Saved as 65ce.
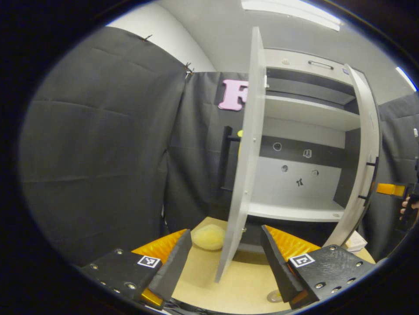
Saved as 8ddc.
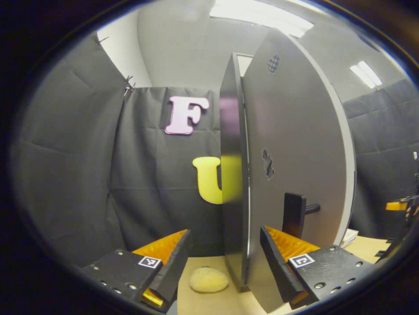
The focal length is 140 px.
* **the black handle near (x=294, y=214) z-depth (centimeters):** 10.8
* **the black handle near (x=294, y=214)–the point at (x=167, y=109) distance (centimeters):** 93.7
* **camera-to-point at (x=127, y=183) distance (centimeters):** 65.7
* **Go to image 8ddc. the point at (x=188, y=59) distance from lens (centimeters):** 157.6
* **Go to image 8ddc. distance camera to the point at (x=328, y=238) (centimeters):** 8.1
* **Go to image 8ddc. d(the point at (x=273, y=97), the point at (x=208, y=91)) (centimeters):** 90.4
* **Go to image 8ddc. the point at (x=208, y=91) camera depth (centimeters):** 97.6
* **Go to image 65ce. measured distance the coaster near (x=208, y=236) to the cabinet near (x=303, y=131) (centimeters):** 79.4
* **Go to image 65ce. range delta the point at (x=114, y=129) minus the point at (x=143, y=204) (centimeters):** -16.3
